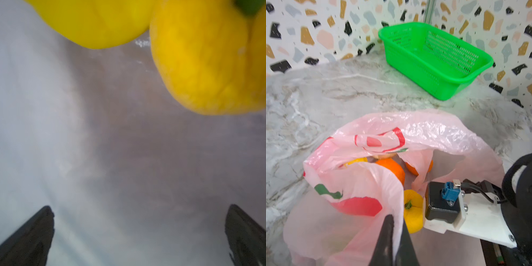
Question: Is the robot's tool lined up with the banana located at <82, 6>, allowing 5cm of error? Write 1 for yes and 0 for no.
Answer: 0

Question: Advance the TCP 2cm along its approach direction: would it remain short of the banana located at <82, 6>? Write 1 for yes and 0 for no.
Answer: 1

